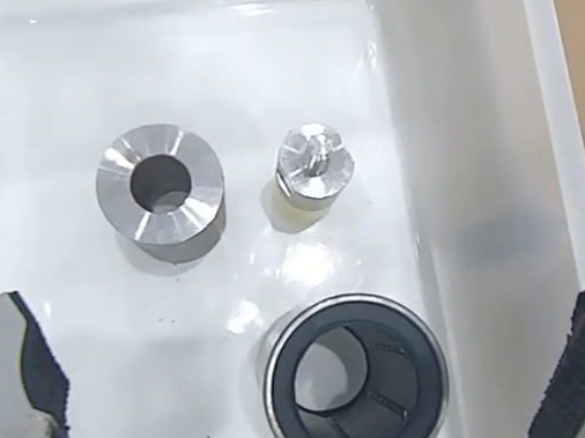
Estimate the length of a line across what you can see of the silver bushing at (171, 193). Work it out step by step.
Actual size ~ 3.7 cm
Edge pixels: (96, 193), (223, 193)
Size in pixels = 223 - 96 = 127 px
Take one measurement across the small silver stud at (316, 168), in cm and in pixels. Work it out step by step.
Actual size ~ 2.5 cm
Edge pixels: (278, 150), (347, 184)
Size in pixels = sqrt((347 - 278)**2 + (184 - 150)**2) = 77 px
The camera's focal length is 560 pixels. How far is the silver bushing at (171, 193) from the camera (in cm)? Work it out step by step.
Depth = focal length * actual size / size in pixels = 560 * 3.7 / 127 = 16.3 cm
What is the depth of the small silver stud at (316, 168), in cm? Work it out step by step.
Depth = focal length * actual size / size in pixels = 560 * 2.5 / 77 = 18.2 cm
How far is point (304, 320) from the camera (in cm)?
15.2
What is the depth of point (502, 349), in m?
0.187
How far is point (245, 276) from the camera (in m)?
0.220
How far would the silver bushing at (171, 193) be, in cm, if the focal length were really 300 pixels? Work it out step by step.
Depth = focal length * actual size / size in pixels = 300 * 3.7 / 127 = 8.7 cm
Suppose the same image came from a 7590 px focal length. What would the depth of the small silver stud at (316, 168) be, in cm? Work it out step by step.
Depth = focal length * actual size / size in pixels = 7590 * 2.5 / 77 = 246.4 cm
